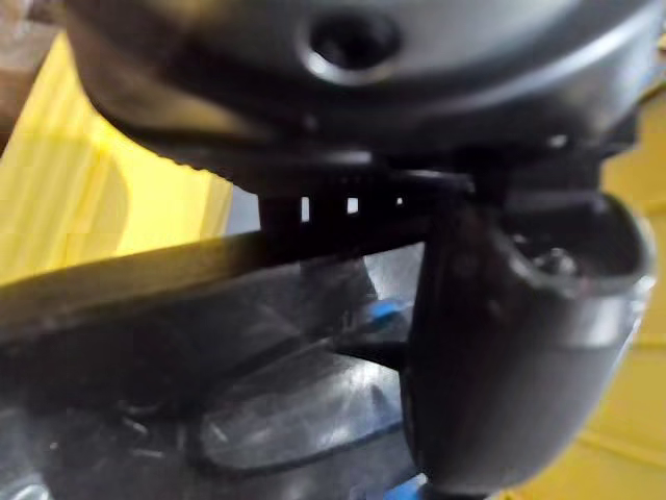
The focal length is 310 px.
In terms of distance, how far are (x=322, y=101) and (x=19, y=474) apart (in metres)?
0.098

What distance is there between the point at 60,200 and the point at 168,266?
0.573 ft

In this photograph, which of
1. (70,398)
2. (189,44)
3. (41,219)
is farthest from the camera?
(41,219)

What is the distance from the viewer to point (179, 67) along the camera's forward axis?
41 mm

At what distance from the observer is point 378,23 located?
0.123 feet

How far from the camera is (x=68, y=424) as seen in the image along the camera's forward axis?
2.61 inches

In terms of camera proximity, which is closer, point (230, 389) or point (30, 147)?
point (230, 389)

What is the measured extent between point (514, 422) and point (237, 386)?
60mm

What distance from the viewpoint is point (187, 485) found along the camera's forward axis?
7.4 cm

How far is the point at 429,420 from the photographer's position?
0.223 feet

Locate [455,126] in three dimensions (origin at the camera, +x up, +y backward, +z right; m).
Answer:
(0.021, -0.046, 0.016)

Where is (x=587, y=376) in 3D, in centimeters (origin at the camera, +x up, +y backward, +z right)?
(-1.7, -4.8, 3.7)

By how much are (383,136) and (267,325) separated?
0.164 feet

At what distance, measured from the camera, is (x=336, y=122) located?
0.151 feet

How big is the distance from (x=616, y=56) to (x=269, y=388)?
89mm

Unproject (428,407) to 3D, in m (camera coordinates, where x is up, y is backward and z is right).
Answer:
(-0.031, -0.068, 0.018)

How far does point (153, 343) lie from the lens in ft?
0.224

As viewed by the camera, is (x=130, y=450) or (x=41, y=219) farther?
(x=41, y=219)

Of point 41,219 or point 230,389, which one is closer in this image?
point 230,389

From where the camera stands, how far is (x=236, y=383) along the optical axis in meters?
0.075

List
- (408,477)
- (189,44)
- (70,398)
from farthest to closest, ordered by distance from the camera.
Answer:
1. (408,477)
2. (70,398)
3. (189,44)

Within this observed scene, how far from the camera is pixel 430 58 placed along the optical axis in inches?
1.59

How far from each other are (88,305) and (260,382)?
0.040 meters
